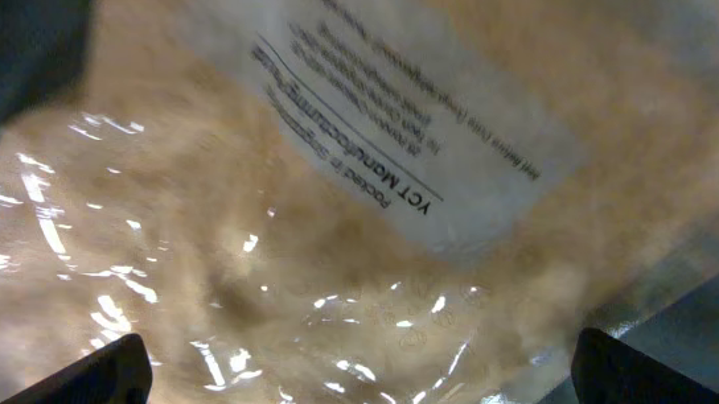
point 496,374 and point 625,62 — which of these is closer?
point 625,62

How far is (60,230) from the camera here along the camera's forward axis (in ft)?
0.357

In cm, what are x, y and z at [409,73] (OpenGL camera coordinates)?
(0.8, 2.2, -7.3)

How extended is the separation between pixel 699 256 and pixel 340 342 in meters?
0.076

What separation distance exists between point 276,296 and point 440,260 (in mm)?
37

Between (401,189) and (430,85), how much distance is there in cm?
1.9

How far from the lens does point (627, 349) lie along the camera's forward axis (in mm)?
80

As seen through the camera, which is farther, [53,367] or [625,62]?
[53,367]

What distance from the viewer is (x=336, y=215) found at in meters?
0.085

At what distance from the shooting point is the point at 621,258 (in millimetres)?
85

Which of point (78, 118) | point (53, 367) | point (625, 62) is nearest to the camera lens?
point (625, 62)

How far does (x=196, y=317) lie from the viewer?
105 mm

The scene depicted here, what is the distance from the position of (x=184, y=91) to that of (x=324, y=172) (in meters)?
0.033

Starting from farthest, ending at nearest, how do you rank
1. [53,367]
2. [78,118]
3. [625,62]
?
[53,367], [78,118], [625,62]

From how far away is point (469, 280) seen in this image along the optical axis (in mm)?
86

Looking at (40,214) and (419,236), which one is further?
(40,214)

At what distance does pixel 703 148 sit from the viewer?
0.075 metres

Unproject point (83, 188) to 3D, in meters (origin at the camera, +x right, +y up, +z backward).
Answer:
(-0.065, 0.003, -0.102)

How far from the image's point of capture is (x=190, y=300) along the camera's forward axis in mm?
104

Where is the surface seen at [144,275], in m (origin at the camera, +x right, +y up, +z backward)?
(-0.054, -0.018, -0.107)

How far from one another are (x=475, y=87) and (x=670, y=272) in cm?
5.8

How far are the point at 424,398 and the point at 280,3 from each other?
0.293 ft

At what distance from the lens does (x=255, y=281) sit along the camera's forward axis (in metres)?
0.095
